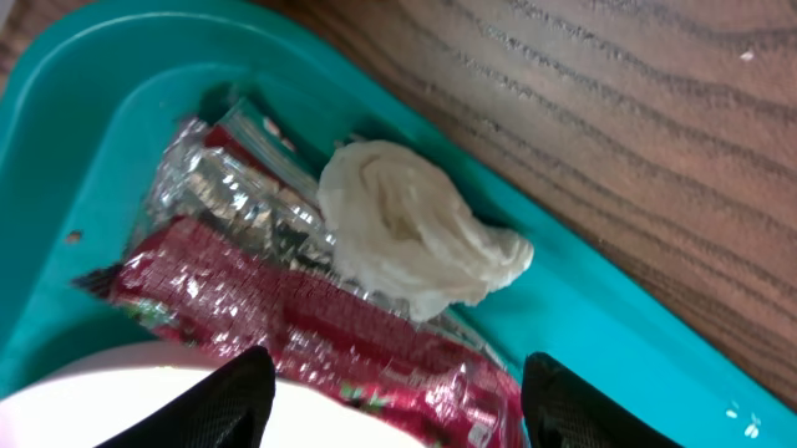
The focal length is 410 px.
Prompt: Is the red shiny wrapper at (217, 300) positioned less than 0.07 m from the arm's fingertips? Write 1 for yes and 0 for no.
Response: 1

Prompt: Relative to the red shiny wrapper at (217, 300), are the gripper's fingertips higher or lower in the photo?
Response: Lower.

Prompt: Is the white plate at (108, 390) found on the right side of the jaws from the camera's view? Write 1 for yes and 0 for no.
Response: 0

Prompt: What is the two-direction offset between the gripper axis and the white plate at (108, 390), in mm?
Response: Left: 89 mm, down: 28 mm.

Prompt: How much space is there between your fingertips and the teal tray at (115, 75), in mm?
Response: 93 mm.

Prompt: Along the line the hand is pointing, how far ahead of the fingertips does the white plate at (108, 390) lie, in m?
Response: 0.017 m.

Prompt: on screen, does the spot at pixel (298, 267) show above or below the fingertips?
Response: Above.

